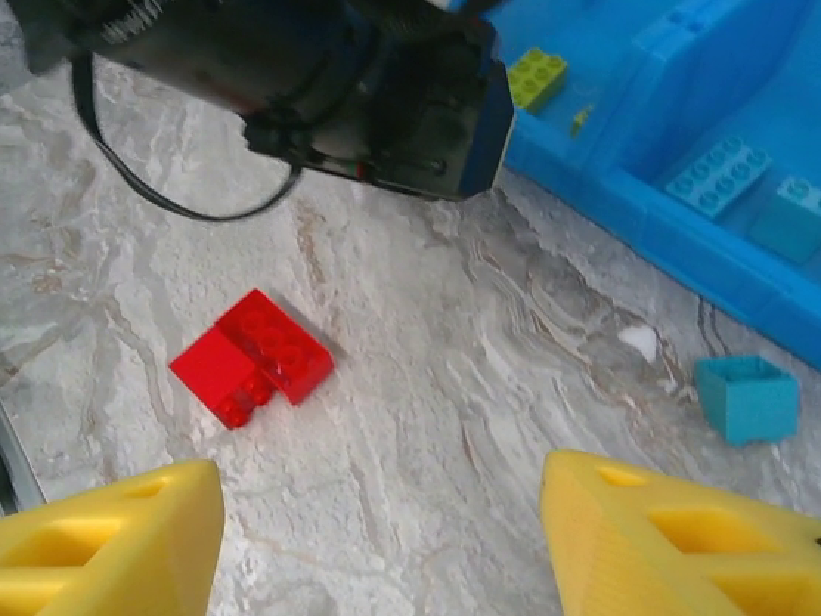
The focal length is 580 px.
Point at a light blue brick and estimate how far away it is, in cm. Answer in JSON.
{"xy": [721, 175], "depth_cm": 34.2}
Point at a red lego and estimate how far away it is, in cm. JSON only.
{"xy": [256, 350], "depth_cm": 31.1}
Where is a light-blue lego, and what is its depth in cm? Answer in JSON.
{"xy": [747, 395], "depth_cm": 26.1}
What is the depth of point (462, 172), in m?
0.196
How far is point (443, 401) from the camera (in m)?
0.305
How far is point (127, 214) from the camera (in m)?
0.410
